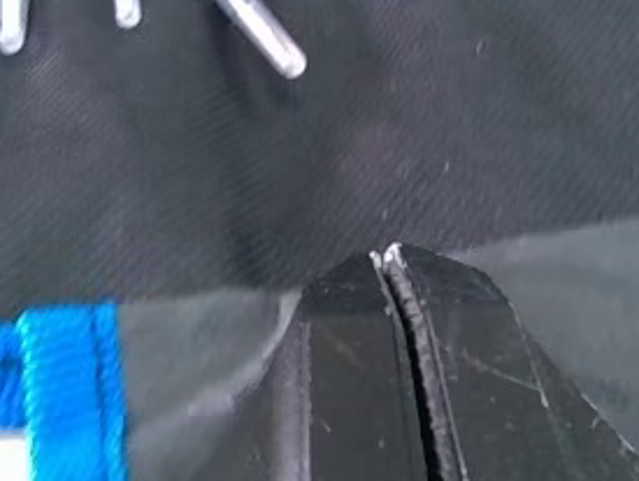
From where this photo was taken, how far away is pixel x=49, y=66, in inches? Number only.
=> 5.0
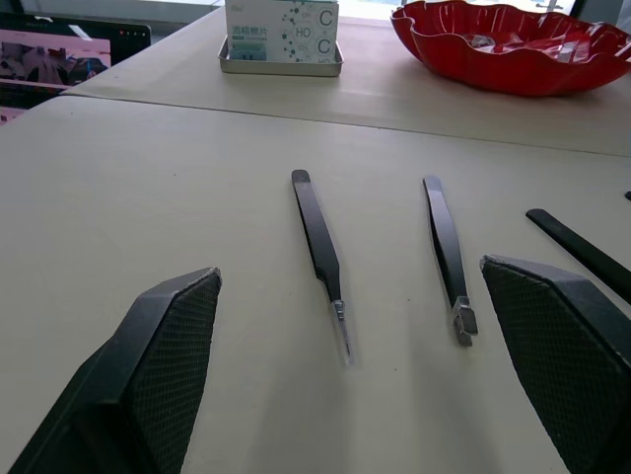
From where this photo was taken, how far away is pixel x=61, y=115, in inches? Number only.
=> 10.7
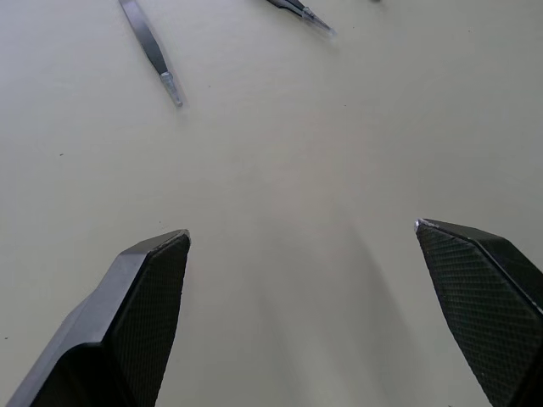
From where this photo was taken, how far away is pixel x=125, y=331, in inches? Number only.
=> 2.3
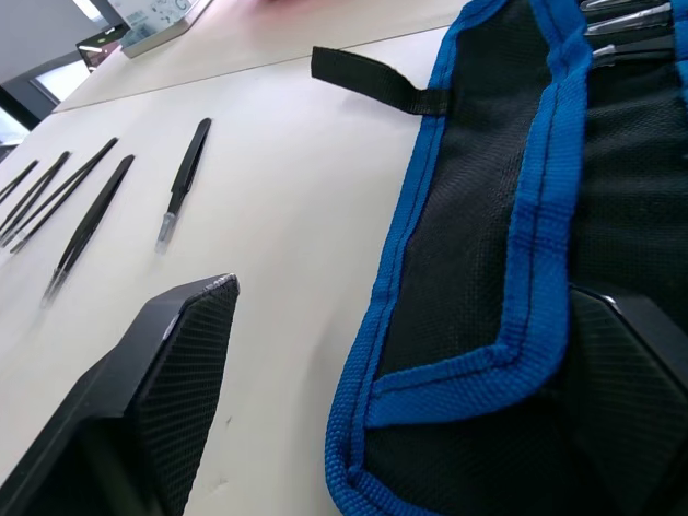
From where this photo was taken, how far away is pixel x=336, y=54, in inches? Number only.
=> 8.0
